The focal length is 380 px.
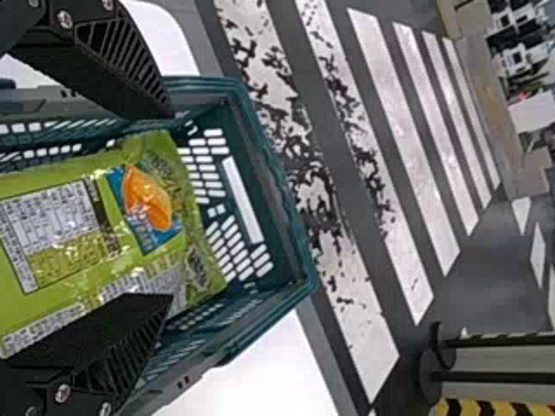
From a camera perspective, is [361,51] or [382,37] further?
[382,37]

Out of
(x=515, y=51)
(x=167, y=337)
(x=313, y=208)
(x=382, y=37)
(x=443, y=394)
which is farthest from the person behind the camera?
(x=515, y=51)

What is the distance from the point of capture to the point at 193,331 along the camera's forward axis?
328 millimetres

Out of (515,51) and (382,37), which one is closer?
(382,37)

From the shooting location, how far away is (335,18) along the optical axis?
2.63 meters

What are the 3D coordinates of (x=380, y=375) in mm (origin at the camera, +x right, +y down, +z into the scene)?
(551, 894, 1967)

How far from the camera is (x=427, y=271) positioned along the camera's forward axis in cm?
271.7

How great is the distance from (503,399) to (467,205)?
7.191 feet

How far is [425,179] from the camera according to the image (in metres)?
3.15

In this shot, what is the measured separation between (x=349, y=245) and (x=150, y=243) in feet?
5.98

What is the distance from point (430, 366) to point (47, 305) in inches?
99.36

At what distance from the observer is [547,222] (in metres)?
8.21

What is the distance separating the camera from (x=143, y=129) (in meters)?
0.34

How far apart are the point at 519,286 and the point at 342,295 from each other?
4.11m

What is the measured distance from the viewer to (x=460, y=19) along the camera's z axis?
17.672 feet

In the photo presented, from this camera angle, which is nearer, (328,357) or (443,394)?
(328,357)

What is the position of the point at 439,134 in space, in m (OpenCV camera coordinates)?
(1.676, -0.763, 3.766)

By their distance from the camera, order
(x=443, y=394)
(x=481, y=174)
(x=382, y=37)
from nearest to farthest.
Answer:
(x=443, y=394) < (x=382, y=37) < (x=481, y=174)

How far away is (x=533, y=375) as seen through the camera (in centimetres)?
188.8

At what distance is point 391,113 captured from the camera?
2948mm

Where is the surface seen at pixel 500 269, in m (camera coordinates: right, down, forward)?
(2.625, 0.728, 4.238)

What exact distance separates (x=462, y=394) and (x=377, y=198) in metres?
1.37

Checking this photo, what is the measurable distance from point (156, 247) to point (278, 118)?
1626 millimetres
